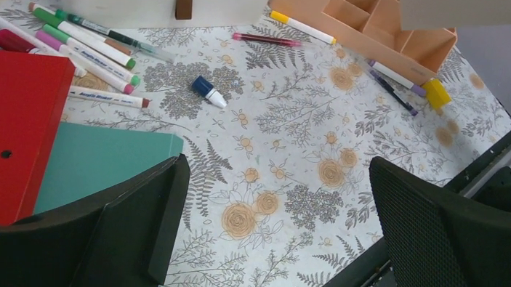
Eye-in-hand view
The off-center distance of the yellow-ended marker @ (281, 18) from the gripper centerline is 0.1 centimeters to the right.
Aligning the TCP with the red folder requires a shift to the left.
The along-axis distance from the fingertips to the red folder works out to 14.5 centimeters.
